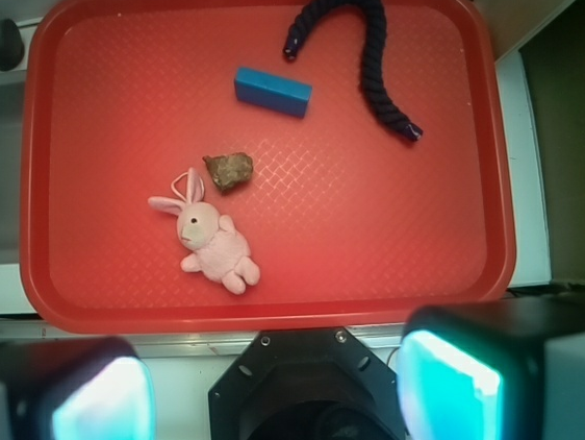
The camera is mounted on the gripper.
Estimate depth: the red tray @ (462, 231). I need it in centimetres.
29.2
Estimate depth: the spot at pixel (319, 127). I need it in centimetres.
29.4
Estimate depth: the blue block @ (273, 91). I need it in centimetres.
26.7
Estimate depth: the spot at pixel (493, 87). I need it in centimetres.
29.1
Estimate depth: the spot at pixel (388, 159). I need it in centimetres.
29.4
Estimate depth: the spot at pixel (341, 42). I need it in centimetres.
30.4
